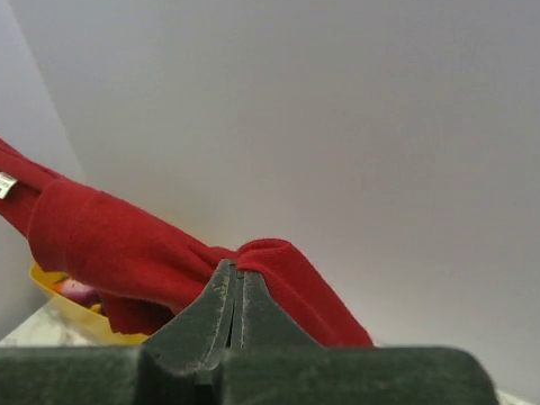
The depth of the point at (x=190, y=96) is 68.7 cm.
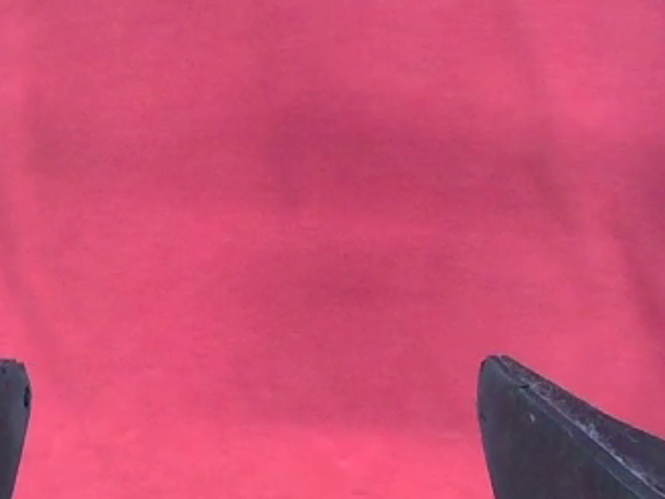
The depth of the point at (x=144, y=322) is 24.0 cm.
